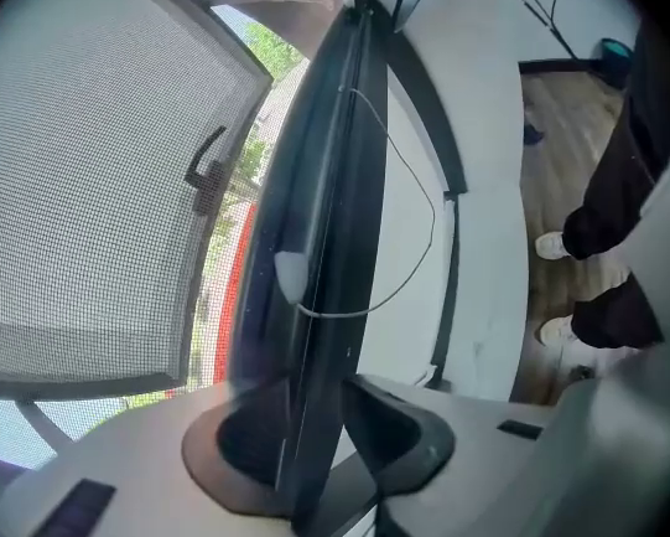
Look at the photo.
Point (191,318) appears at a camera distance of 0.29 meters.
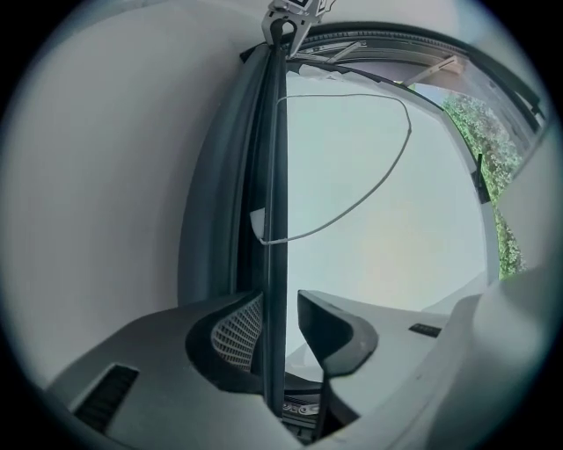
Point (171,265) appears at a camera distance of 0.14 meters.
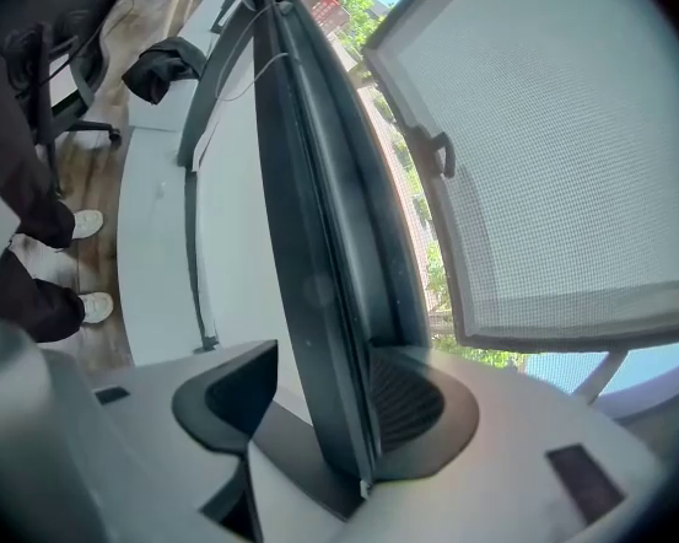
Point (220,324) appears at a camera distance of 0.66 meters.
